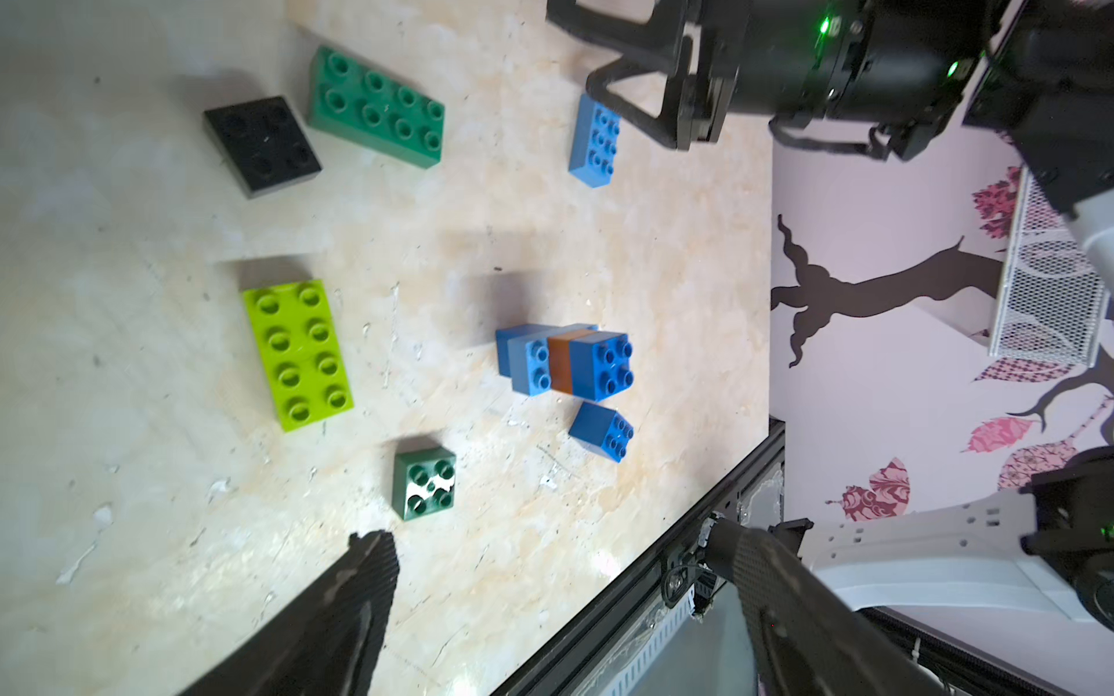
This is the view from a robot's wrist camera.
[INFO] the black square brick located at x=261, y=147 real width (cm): 3.3
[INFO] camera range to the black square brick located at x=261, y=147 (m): 0.168
